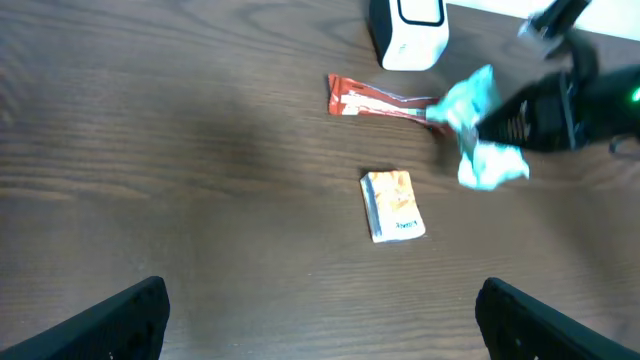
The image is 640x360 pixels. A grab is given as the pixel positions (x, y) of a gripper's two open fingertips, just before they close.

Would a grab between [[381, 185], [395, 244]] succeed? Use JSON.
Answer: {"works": false, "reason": "finger_hits_object"}

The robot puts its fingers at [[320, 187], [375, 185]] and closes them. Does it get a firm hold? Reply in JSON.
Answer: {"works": false, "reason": "finger_hits_object"}

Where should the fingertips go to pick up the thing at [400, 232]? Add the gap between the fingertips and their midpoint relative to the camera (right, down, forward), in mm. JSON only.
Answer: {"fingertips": [[353, 225], [426, 224]], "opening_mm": 90, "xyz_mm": [75, 48, 356]}

